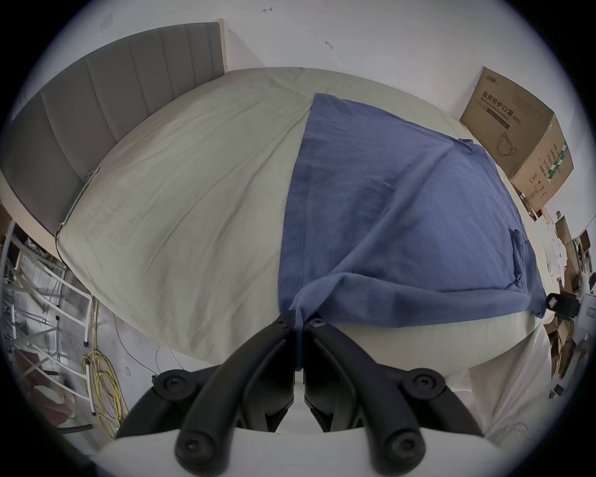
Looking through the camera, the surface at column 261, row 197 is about 17.5 centimeters away.
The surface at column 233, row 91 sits 37.8 centimeters from the camera.
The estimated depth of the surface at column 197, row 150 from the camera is 21.9 centimeters.
